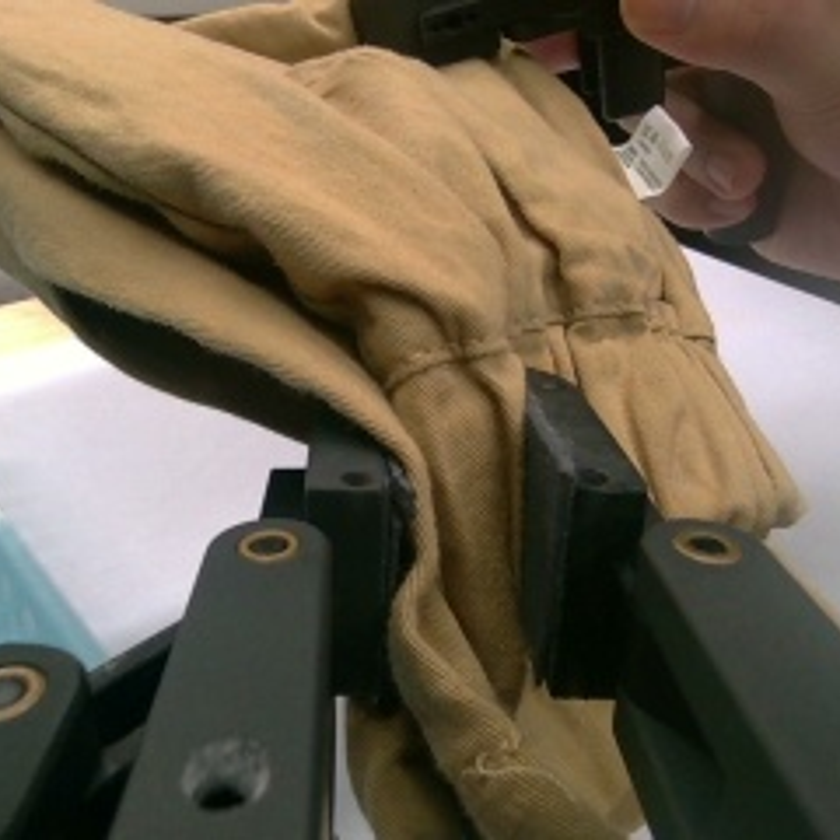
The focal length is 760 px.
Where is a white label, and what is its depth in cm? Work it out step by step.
Pixel: (656, 148)
Edges: (630, 133), (675, 178)
Size in the image = sqrt((675 - 630)^2 + (178 - 133)^2) = 64 px
Actual size: about 2.1 cm
Depth = focal length * actual size / size in the image = 760 * 2.1 / 64 = 24.9 cm
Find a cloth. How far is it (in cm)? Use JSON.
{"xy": [376, 264], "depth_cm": 9.6}
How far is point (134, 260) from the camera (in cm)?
9.4
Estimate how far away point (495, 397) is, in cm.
10.0
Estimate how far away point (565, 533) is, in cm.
8.1
